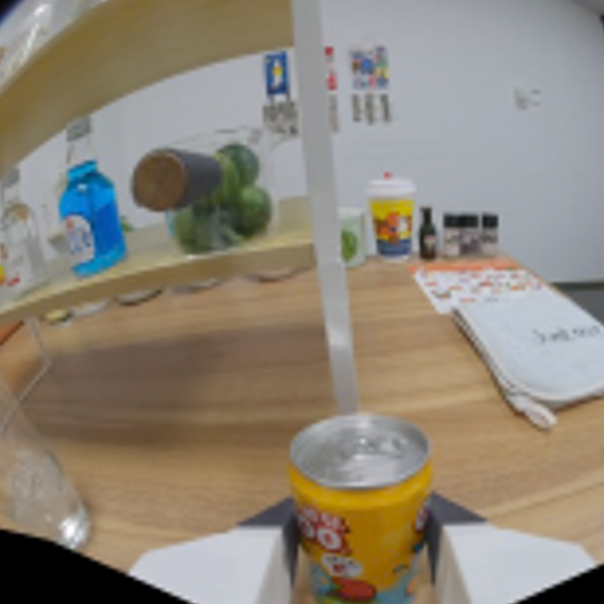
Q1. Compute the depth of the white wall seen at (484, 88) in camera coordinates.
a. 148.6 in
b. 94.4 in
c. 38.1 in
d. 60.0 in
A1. d. 60.0 in

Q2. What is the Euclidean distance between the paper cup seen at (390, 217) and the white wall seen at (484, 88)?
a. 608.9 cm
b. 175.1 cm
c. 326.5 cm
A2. b. 175.1 cm

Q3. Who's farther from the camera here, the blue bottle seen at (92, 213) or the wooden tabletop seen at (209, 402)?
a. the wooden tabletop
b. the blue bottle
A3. a. the wooden tabletop

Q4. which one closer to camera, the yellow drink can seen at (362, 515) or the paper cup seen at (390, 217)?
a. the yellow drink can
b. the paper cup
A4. a. the yellow drink can

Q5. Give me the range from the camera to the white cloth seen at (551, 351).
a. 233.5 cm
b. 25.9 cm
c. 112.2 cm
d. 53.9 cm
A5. b. 25.9 cm

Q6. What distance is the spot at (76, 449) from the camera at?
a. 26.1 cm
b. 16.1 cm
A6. a. 26.1 cm

